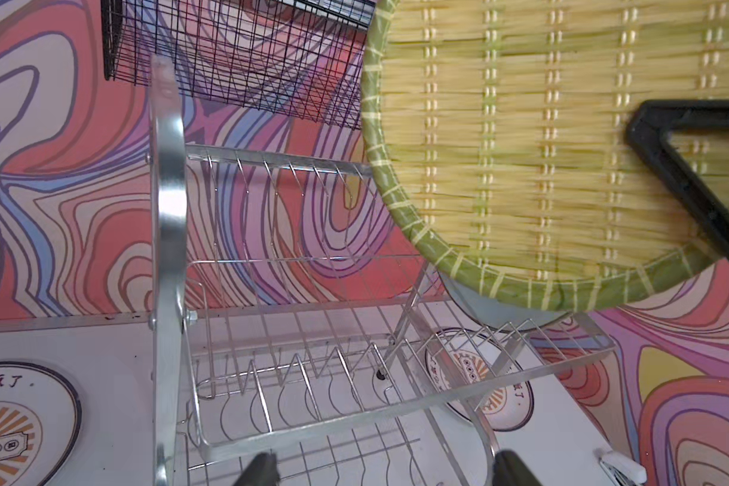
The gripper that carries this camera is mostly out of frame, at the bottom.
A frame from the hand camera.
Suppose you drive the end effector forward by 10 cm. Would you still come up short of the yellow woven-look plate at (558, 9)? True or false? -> true
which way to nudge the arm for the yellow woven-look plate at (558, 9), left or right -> Right, as far as I can tell.
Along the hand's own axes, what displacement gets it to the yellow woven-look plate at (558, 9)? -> Move the gripper 7.6 cm to the right, 9.6 cm up and 13.3 cm forward.
